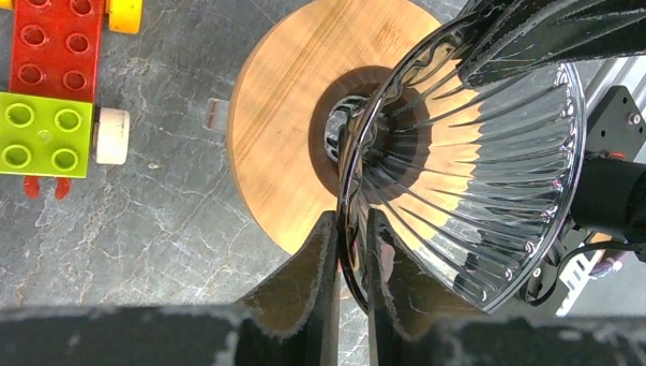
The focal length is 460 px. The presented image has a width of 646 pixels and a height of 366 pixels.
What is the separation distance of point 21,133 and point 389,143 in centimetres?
14.6

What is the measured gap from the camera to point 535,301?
15.26 inches

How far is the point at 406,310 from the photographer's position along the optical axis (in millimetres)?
74

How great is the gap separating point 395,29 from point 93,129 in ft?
0.482

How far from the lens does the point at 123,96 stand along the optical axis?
0.243 meters

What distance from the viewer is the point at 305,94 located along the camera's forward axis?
18.3 centimetres

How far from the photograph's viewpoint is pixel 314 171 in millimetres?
193

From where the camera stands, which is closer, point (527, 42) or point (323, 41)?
point (527, 42)

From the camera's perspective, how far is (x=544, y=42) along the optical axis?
0.127 m

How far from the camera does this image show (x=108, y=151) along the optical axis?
0.223 meters

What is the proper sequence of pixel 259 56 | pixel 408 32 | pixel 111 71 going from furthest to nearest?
pixel 111 71 → pixel 408 32 → pixel 259 56

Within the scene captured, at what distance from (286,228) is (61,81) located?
0.385 feet

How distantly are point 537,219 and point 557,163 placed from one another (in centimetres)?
2.4

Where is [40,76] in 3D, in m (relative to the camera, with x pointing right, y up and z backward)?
(-0.119, 0.045, -0.203)

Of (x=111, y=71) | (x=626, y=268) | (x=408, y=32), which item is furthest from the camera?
(x=626, y=268)

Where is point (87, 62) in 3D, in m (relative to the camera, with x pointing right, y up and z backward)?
(-0.103, 0.053, -0.209)

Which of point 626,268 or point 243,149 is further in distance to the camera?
point 626,268

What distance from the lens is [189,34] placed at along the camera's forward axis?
25.0 centimetres

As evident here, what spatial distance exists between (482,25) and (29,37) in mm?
183

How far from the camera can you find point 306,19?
0.177 metres

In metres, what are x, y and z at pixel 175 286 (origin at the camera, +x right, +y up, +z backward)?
(-0.083, -0.058, -0.272)

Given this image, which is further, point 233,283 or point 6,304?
point 233,283

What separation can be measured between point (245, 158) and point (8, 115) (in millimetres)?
91
